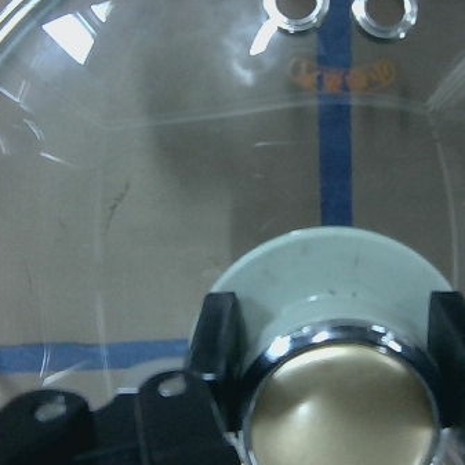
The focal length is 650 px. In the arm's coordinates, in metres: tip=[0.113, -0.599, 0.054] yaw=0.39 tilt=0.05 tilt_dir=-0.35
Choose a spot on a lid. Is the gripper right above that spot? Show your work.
Lid: at (266, 61)
Spot straight below the gripper: (335, 332)
Error right in the image ~ -0.017 m
Error up in the image ~ 0.062 m
Image right, in the arm's axes = (cos(yaw), sin(yaw)) = (cos(0.39), sin(0.39)) = (0.925, 0.380)
Image up, in the arm's axes = (-sin(yaw), cos(yaw)) = (-0.380, 0.925)
Move = error right * image right + error up * image up = -0.017 * (0.925, 0.380) + 0.062 * (-0.380, 0.925) = (-0.039, 0.051) m
Target = tip + move = (0.113, -0.599) + (-0.039, 0.051) = (0.074, -0.548) m
Distance to move = sqrt((-0.039)**2 + 0.051**2) = 0.064 m
Lined up (within 0.02 m)? 0.064 >= 0.02, so no
